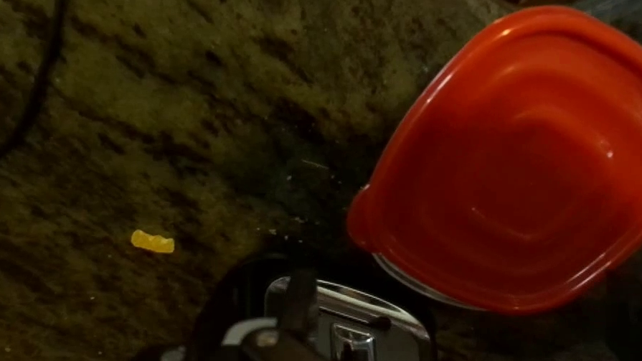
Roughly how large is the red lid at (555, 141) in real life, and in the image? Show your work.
Real size ≈ 15.6 cm
Edge pixels: (444, 293), (631, 39)
Apparent size = √((631 − 444)² + (293 − 39)²) = 315 px
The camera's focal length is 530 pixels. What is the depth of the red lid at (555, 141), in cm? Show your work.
Depth = focal length × real size / apparent size = 530 × 15.6 / 315 = 26.2 cm
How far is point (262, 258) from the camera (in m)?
0.39
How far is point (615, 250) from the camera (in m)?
0.30
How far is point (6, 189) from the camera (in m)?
0.35
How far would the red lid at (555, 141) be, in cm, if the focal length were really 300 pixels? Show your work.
Depth = focal length × real size / apparent size = 300 × 15.6 / 315 = 14.9 cm
